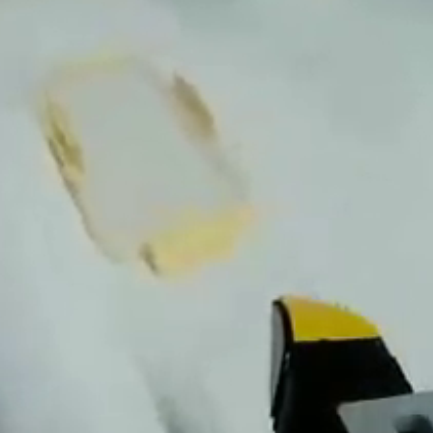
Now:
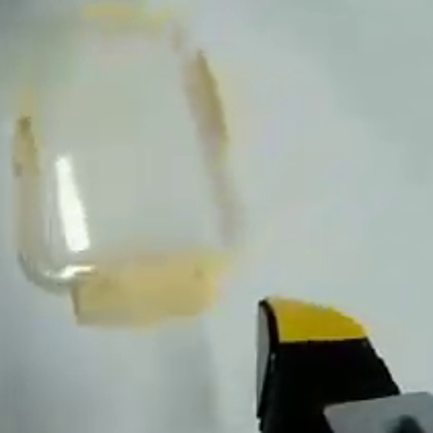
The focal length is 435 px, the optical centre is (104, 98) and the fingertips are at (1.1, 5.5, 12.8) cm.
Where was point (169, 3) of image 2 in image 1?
[128, 46]
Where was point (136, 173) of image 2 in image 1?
[157, 175]
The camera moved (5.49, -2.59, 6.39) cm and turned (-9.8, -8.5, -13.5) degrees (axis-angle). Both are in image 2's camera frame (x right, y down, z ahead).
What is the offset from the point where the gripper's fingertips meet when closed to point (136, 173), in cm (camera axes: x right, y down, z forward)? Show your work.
Match in image 1: (157, 175)
Lens distortion: small
With the camera's turn undone = (157, 175) rotated by (9.8, 8.5, 13.5) degrees = (211, 119)
Shift in x = 211 - 136 = 75 px
Pixels from centre = 211 - 104 = 107 px
Depth = (focal length × move right - pixels from centre × move ahead) / shift = (435 × 5.49 - 107 × 6.39) / 75 = (2388.15 - 683.73) / 75 = 1704.42 / 75 = 22.7 cm
Right of the camera = (x - centre x) × depth / focal length = (136 - 104) × 22.7 / 435 = 1.7 cm
Down from the camera = (y - centre y) × depth / focal length = (173 - 98) × 22.7 / 435 = 3.9 cm
From the fingertips = (right, down, depth) - fingertips = (1.7, 3.9, 22.7) - (1.1, 5.5, 12.8) = (0.6, -1.6, 9.9) cm
Between the fingers? no
